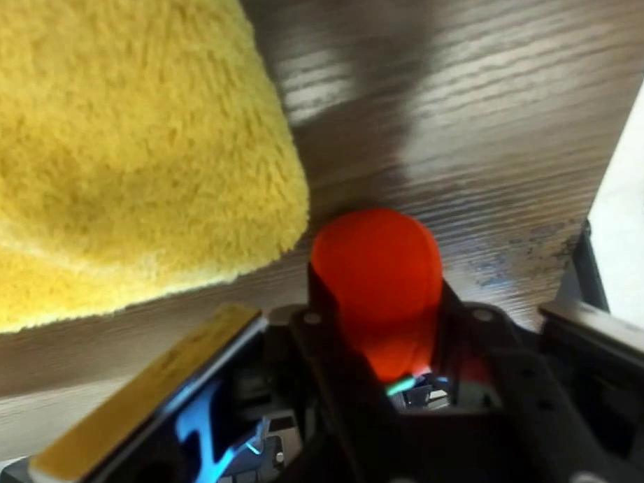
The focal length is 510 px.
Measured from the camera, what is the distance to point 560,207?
176 mm

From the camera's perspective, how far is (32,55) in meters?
0.098

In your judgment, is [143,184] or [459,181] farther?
[459,181]

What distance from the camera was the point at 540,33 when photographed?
0.393 ft

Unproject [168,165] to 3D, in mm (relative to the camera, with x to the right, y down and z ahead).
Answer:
(-36, -18, 119)

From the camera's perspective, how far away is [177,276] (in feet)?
0.456

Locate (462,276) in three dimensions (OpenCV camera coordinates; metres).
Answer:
(0.054, 0.013, 0.202)

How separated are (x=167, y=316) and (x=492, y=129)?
0.132 meters

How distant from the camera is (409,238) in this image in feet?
0.480

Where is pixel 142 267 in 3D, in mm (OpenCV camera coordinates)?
(-48, 7, 134)

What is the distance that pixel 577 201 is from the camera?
0.572 feet

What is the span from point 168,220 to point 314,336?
0.047 meters

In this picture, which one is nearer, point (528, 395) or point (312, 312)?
point (528, 395)

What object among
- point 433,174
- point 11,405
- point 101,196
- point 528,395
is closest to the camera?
point 528,395

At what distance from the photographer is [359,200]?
15.6 cm

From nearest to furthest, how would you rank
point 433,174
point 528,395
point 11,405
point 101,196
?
1. point 528,395
2. point 101,196
3. point 433,174
4. point 11,405

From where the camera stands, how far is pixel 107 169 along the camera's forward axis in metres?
0.117

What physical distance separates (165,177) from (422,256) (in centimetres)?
7.2

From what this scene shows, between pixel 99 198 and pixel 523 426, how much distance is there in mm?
102

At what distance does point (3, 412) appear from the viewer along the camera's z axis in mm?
242

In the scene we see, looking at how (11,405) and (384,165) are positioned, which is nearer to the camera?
(384,165)

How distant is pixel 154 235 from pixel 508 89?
9.6cm

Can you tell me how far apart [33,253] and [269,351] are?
0.065 m
